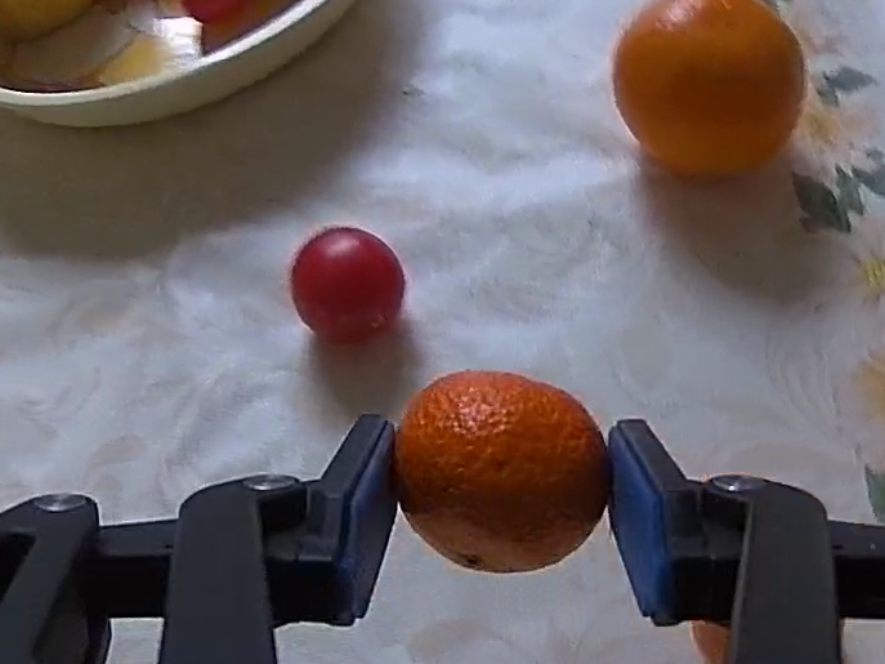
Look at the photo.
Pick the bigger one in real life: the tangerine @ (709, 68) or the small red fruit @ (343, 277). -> the tangerine
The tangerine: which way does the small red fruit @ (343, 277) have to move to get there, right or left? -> right
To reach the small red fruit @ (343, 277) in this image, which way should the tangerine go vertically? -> down
